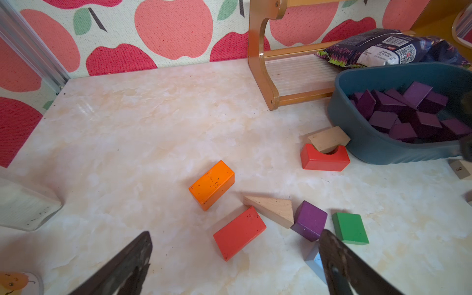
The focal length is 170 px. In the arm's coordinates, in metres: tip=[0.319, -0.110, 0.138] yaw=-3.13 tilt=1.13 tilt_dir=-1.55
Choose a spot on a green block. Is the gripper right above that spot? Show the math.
Green block: pixel (349, 229)
Spot straight below the gripper: (235, 260)
Gap right in the picture ≈ 0.137 m
Gap up in the picture ≈ 0.026 m
Picture right, in the arm's axes = (cos(yaw), sin(yaw)) = (cos(-3.13), sin(-3.13)) = (-1.000, -0.012)
Picture up, in the arm's axes = (-sin(yaw), cos(yaw)) = (0.012, -1.000)
Move = gap right × picture right + gap up × picture up = 0.137 × (-1.000, -0.012) + 0.026 × (0.012, -1.000) = (-0.137, -0.028) m
Target = tip + move = (0.319, -0.110) + (-0.137, -0.028) = (0.182, -0.138) m
Distance to move = √((-0.137)² + (-0.028)²) = 0.140 m
Lined up (within 0.02 m)? 0.140 ≥ 0.02, so no
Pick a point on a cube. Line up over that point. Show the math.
Cube: pixel (310, 217)
Spot straight below the gripper: (235, 260)
Gap right in the picture ≈ 0.088 m
Gap up in the picture ≈ 0.036 m
Picture right, in the arm's axes = (cos(yaw), sin(yaw)) = (cos(-3.13), sin(-3.13)) = (-1.000, -0.012)
Picture up, in the arm's axes = (-sin(yaw), cos(yaw)) = (0.012, -1.000)
Move = gap right × picture right + gap up × picture up = 0.088 × (-1.000, -0.012) + 0.036 × (0.012, -1.000) = (-0.088, -0.037) m
Target = tip + move = (0.319, -0.110) + (-0.088, -0.037) = (0.231, -0.147) m
Distance to move = √((-0.088)² + (-0.037)²) = 0.095 m
Lined up before the move (within 0.02 m)? 0.095 ≥ 0.02, so no
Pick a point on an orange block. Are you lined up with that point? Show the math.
Orange block: pixel (213, 183)
Spot straight below the gripper: (235, 260)
Gap right in the picture ≈ -0.028 m
Gap up in the picture ≈ 0.077 m
Picture right, in the arm's axes = (cos(yaw), sin(yaw)) = (cos(-3.13), sin(-3.13)) = (-1.000, -0.012)
Picture up, in the arm's axes = (-sin(yaw), cos(yaw)) = (0.012, -1.000)
Move = gap right × picture right + gap up × picture up = -0.028 × (-1.000, -0.012) + 0.077 × (0.012, -1.000) = (0.029, -0.077) m
Target = tip + move = (0.319, -0.110) + (0.029, -0.077) = (0.348, -0.187) m
Distance to move = √(0.029² + (-0.077)²) = 0.082 m
Lined up (within 0.02 m)? 0.082 ≥ 0.02, so no
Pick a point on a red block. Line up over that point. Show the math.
Red block: pixel (333, 161)
Spot straight below the gripper: (235, 260)
Gap right in the picture ≈ 0.142 m
Gap up in the picture ≈ 0.108 m
Picture right, in the arm's axes = (cos(yaw), sin(yaw)) = (cos(-3.13), sin(-3.13)) = (-1.000, -0.012)
Picture up, in the arm's axes = (-sin(yaw), cos(yaw)) = (0.012, -1.000)
Move = gap right × picture right + gap up × picture up = 0.142 × (-1.000, -0.012) + 0.108 × (0.012, -1.000) = (-0.141, -0.110) m
Target = tip + move = (0.319, -0.110) + (-0.141, -0.110) = (0.178, -0.220) m
Distance to move = √((-0.141)² + (-0.110)²) = 0.179 m
Lined up before the move (within 0.02 m)? 0.179 ≥ 0.02, so no
